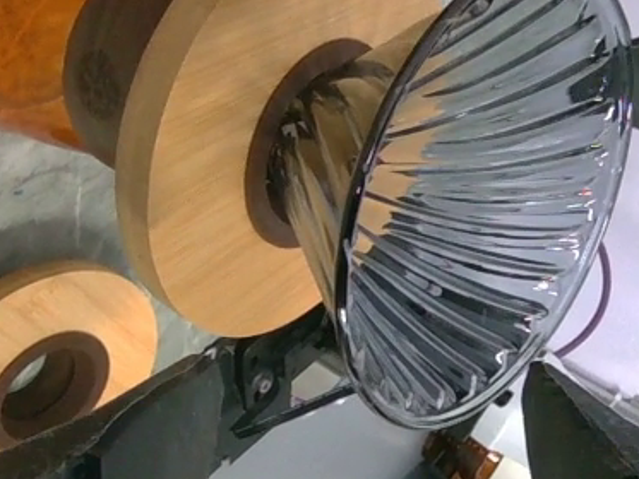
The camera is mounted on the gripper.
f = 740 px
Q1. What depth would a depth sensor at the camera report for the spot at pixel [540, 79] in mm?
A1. 173 mm

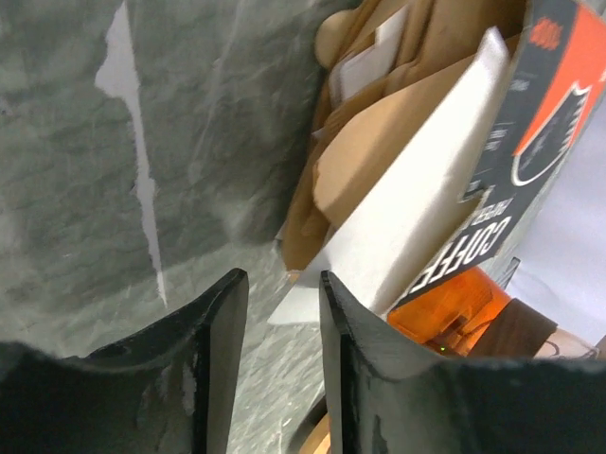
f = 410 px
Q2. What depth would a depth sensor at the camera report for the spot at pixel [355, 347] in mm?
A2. 79 mm

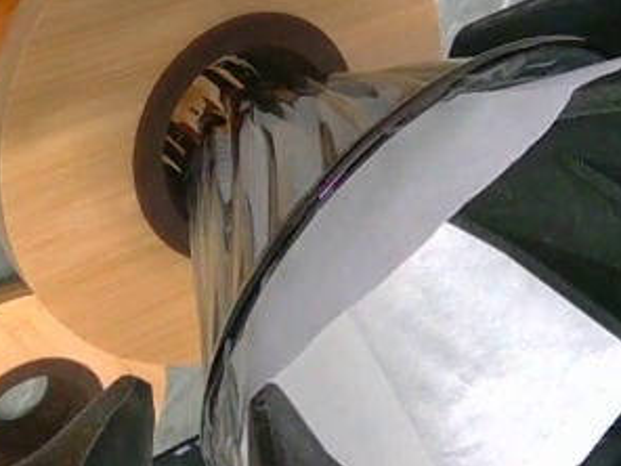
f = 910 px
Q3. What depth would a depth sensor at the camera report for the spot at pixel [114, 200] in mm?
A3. 196 mm

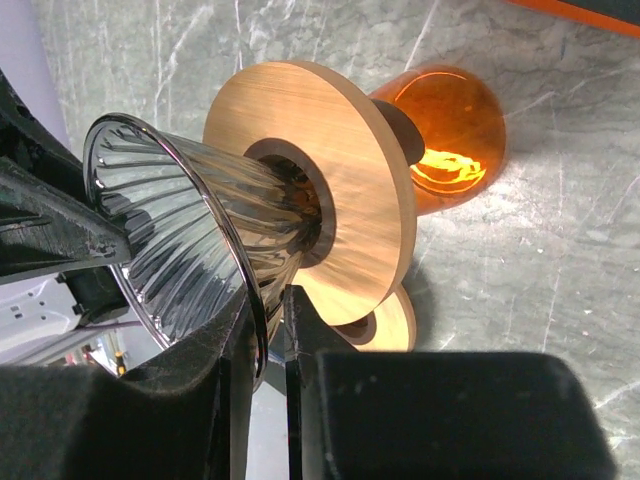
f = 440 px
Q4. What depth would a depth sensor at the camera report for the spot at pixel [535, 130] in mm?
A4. 249 mm

